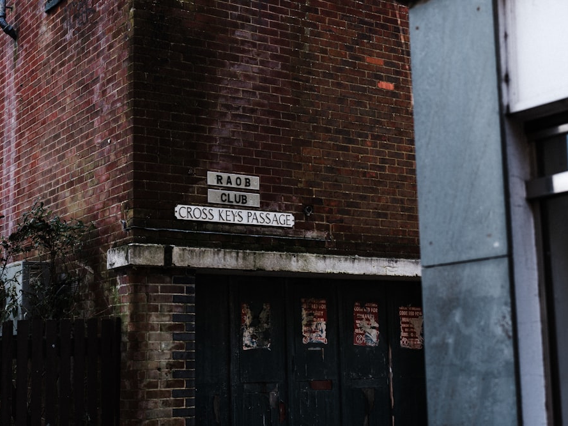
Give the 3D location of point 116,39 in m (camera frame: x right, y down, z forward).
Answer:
(-1.63, -1.70, 8.34)

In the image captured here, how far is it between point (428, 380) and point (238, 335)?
12.6 feet

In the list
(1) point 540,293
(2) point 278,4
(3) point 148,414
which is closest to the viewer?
(1) point 540,293

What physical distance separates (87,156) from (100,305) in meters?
1.56

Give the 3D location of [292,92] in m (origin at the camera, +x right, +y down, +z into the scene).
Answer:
(0.09, -1.26, 8.87)

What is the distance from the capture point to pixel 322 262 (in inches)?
338

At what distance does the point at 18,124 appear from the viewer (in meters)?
9.98

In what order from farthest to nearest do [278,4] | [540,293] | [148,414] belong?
1. [278,4]
2. [148,414]
3. [540,293]

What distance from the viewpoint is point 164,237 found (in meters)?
7.86

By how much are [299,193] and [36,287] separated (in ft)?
9.17

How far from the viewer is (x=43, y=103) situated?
31.3ft

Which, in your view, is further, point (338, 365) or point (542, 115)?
point (338, 365)

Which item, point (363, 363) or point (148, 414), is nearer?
point (148, 414)

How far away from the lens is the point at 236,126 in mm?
8476

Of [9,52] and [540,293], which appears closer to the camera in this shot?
[540,293]

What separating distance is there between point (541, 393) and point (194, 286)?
414 centimetres

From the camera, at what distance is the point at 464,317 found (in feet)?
15.4

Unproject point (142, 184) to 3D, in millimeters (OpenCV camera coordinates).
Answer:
(-1301, -264, 7843)

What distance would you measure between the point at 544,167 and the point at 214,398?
15.2 feet

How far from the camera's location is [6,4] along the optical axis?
1052 cm

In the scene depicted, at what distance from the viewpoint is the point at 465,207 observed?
477cm

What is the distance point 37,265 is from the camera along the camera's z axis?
8.63 metres

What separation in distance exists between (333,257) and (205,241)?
4.58 feet
